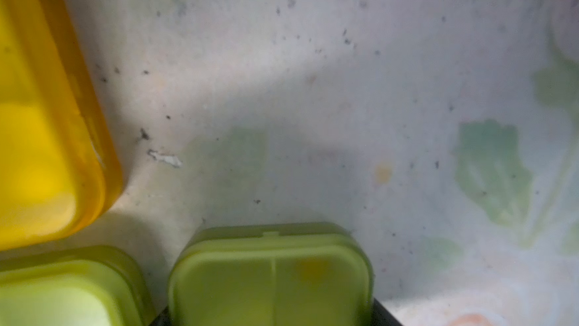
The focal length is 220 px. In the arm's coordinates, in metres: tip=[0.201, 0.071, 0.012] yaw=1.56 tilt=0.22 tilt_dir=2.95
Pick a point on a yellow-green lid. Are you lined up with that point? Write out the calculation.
Yellow-green lid: pixel (292, 317)
Spot straight below the gripper: (268, 307)
Error right in the image: about 0.007 m
Error up in the image: about 0.013 m (as if seen from straight overhead; perspective puts the point's pixel below the landing spot)
Image right, in the arm's axes = (cos(yaw), sin(yaw)) = (cos(1.56), sin(1.56)) = (0.011, 1.000)
Image up, in the arm's axes = (-sin(yaw), cos(yaw)) = (-1.000, 0.011)
Move = error right * image right + error up * image up = 0.007 * (0.011, 1.000) + 0.013 * (-1.000, 0.011) = (-0.013, 0.007) m
Goal = tip + move = (0.201, 0.071) + (-0.013, 0.007) = (0.188, 0.078) m
Length of the move = sqrt((-0.013)^2 + 0.007^2) = 0.015 m
Lined up (within 0.02 m)? 0.015 < 0.02, so yes
